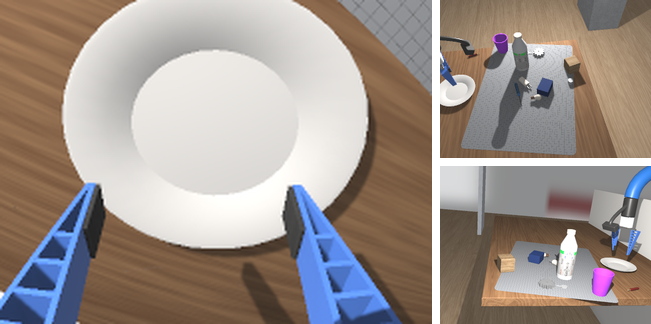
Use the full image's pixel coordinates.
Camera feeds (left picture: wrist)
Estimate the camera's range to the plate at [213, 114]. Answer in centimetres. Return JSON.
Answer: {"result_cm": 19.4}
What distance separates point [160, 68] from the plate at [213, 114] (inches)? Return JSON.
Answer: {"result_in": 1.4}
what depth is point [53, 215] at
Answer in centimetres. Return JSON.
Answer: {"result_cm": 24.5}
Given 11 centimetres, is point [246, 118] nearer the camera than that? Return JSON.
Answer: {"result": false}
